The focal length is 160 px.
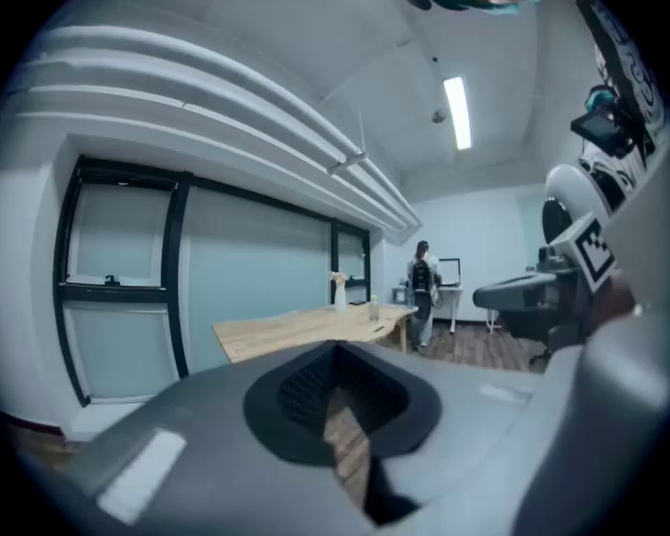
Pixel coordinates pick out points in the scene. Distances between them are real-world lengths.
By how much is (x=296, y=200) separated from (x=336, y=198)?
1.684 ft

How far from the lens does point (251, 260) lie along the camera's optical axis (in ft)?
4.77

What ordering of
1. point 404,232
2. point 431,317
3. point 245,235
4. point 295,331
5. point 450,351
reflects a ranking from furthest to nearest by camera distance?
point 404,232, point 431,317, point 450,351, point 245,235, point 295,331

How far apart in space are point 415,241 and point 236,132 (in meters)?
3.71

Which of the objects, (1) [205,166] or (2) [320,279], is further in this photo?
(2) [320,279]

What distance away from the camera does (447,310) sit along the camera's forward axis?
2.88 metres

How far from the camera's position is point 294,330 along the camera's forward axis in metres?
0.88

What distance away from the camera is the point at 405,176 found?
3.69m

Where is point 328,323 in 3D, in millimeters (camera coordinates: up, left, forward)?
(-367, 43, 1053)

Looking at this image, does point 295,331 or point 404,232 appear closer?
point 295,331

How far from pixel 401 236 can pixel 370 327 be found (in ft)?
10.81

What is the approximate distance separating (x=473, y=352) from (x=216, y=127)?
3.56m

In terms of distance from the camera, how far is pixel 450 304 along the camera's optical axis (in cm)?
284.4

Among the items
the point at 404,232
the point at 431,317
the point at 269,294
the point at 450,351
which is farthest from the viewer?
the point at 404,232

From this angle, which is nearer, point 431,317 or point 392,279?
point 431,317

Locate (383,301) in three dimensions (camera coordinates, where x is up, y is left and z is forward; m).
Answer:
(-0.599, -0.863, 2.809)

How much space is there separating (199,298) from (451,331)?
3.59 meters

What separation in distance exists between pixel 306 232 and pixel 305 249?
0.23 metres

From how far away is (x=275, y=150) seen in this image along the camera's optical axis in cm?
113.6

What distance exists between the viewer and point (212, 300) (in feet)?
3.80

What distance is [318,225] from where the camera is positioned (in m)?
2.18

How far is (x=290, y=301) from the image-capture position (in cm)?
178.6

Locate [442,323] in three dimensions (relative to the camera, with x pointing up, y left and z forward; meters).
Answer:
(-1.150, -2.213, 2.921)
